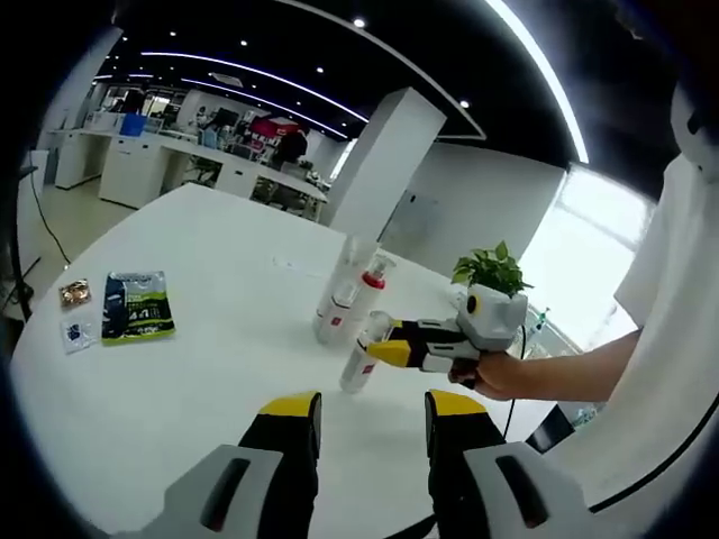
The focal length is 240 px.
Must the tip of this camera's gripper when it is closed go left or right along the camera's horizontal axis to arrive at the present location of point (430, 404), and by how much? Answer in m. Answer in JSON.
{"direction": "right", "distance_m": 0.029}

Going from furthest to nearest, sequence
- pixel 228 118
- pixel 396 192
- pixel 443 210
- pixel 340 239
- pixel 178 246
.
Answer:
pixel 228 118, pixel 443 210, pixel 396 192, pixel 340 239, pixel 178 246

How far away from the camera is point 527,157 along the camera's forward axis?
2222 millimetres

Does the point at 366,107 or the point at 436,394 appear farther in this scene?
the point at 366,107

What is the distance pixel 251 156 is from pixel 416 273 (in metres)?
3.711

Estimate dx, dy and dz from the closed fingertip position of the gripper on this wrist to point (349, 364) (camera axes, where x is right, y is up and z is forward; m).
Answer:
(-0.023, -0.052, 0.170)

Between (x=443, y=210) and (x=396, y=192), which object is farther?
(x=443, y=210)

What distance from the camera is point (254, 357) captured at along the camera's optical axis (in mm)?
282

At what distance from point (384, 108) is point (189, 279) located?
10.493 ft

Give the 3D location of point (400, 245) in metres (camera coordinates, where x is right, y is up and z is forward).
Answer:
(0.478, 0.623, 3.682)

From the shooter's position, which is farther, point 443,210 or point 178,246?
point 443,210

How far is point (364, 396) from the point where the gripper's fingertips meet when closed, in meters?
0.231

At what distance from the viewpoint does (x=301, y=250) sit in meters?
0.707

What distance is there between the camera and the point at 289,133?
3.507 meters

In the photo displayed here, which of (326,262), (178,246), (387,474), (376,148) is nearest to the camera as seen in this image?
(387,474)

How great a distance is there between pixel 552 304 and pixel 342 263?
2.389 meters

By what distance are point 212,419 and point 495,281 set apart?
104.2 cm

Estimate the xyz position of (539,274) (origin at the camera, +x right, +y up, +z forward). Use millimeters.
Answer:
(1777, 110, 2027)

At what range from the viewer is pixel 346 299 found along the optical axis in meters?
0.377

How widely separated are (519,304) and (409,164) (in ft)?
9.681

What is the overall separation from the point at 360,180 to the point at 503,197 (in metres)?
1.796

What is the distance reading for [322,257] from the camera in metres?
0.753

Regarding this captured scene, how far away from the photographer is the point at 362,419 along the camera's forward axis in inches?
11.15

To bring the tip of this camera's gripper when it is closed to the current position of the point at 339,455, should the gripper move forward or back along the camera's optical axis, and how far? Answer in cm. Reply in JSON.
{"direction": "forward", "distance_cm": 9.2}

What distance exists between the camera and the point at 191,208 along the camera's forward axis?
552 millimetres

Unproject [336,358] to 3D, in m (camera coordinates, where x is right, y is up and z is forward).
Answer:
(-0.055, -0.120, 0.372)

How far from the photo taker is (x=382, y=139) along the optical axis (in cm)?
244.6
